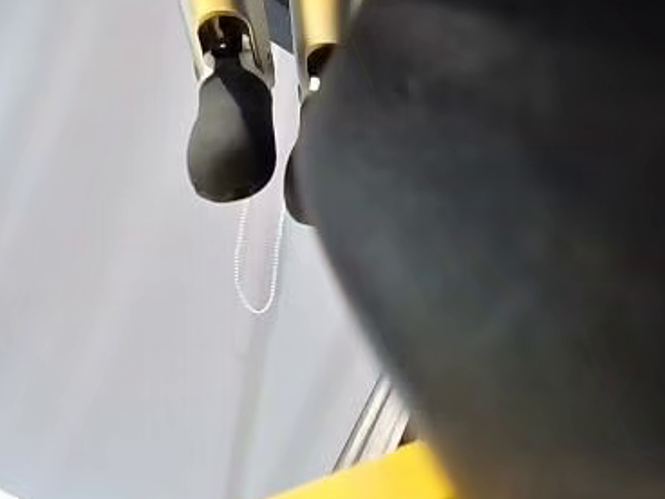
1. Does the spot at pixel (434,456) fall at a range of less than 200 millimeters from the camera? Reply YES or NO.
YES.
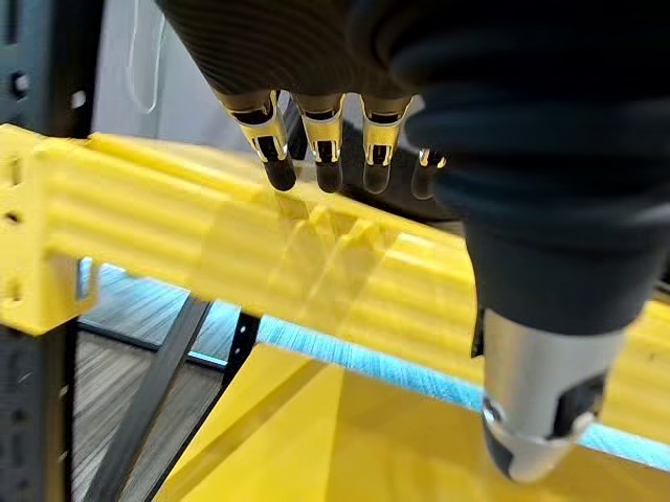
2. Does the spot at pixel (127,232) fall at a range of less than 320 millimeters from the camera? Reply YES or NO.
YES.
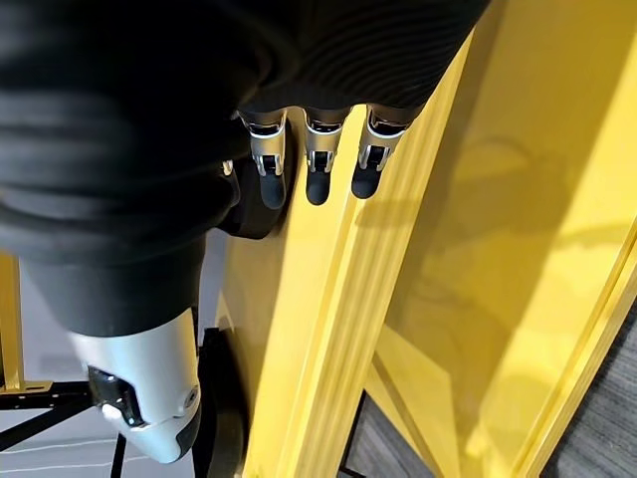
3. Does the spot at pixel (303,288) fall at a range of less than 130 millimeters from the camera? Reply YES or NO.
NO.
